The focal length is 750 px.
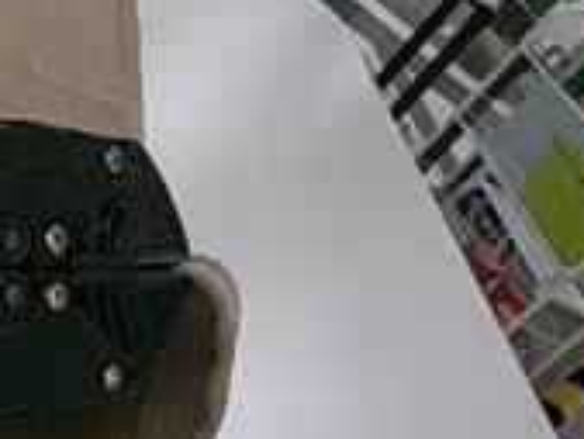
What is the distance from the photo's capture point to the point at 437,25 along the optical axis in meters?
2.457

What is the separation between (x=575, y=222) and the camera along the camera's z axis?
69.99 inches

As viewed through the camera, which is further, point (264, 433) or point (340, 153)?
point (340, 153)

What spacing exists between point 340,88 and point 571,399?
5.913 ft

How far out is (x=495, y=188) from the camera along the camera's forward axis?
2508 mm

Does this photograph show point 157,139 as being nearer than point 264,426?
No

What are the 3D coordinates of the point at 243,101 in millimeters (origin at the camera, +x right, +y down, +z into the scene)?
(-41, -109, 733)

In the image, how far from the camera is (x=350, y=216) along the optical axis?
0.701 meters

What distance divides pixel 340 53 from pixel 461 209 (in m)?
1.587

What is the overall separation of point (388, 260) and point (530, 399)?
18.4 centimetres

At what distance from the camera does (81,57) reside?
0.581 meters

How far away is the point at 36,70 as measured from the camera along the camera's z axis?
529 millimetres

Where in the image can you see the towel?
(219,305)

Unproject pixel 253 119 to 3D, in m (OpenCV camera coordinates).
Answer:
(-0.031, -0.092, 0.722)

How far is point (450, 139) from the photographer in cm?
232.6

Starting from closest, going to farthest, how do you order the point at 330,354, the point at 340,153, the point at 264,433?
the point at 264,433
the point at 330,354
the point at 340,153

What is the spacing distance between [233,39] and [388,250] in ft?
0.993

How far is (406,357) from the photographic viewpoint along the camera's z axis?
0.572 metres
